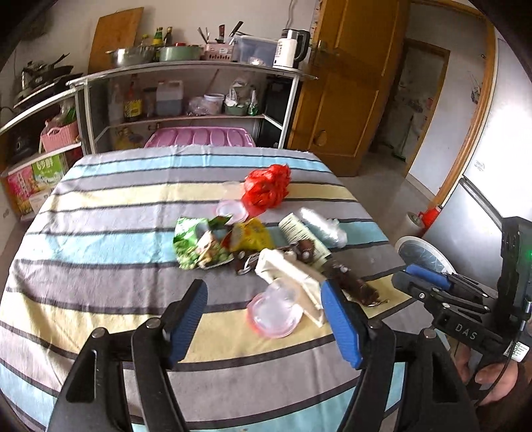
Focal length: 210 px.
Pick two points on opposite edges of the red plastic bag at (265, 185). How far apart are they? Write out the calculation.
True size ≈ 5.7 cm
Edges: (258, 169), (276, 206)
Size in pixels = √((276 - 258)² + (206 - 169)²) = 41 px
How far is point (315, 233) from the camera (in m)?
0.261
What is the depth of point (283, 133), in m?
1.027
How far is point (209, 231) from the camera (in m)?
0.187
